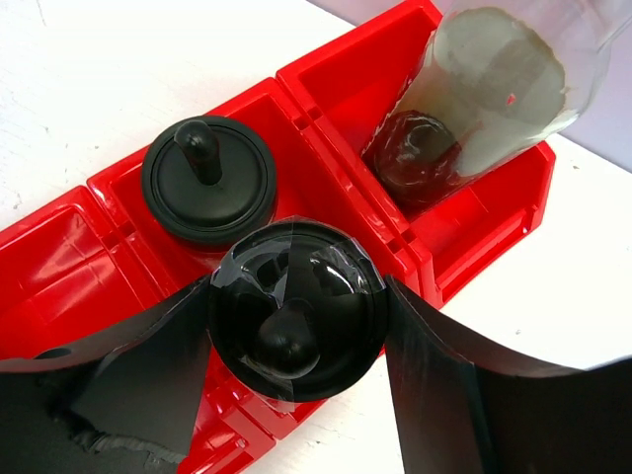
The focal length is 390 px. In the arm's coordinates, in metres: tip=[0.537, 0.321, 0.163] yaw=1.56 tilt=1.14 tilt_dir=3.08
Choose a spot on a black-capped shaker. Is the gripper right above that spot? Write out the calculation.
Black-capped shaker: pixel (296, 321)
Where the gripper would land: (299, 285)
Error right in the image ≈ -0.004 m
Error up in the image ≈ -0.015 m
Image right, in the arm's axes = (cos(yaw), sin(yaw)) = (cos(1.56), sin(1.56)) = (0.011, 1.000)
Image up, in the arm's axes = (-sin(yaw), cos(yaw)) = (-1.000, 0.011)
Move = error right * image right + error up * image up = -0.004 * (0.011, 1.000) + (-0.015) * (-1.000, 0.011) = (0.015, -0.004) m
Goal = tip + move = (0.537, 0.321) + (0.015, -0.004) = (0.552, 0.317) m
Distance to move = sqrt(0.015^2 + (-0.004)^2) = 0.016 m
Lined up (within 0.02 m)? 0.016 < 0.02, so yes
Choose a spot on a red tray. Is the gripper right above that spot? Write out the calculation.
Red tray: pixel (59, 247)
Where the gripper would land: (299, 285)
Error right in the image ≈ -0.131 m
Error up in the image ≈ 0.029 m
Image right, in the arm's axes = (cos(yaw), sin(yaw)) = (cos(1.56), sin(1.56)) = (0.011, 1.000)
Image up, in the arm's axes = (-sin(yaw), cos(yaw)) = (-1.000, 0.011)
Move = error right * image right + error up * image up = -0.131 * (0.011, 1.000) + 0.029 * (-1.000, 0.011) = (-0.030, -0.131) m
Goal = tip + move = (0.537, 0.321) + (-0.030, -0.131) = (0.507, 0.190) m
Distance to move = sqrt((-0.030)^2 + (-0.131)^2) = 0.134 m
Lined up (within 0.02 m)? 0.134 >= 0.02, so no
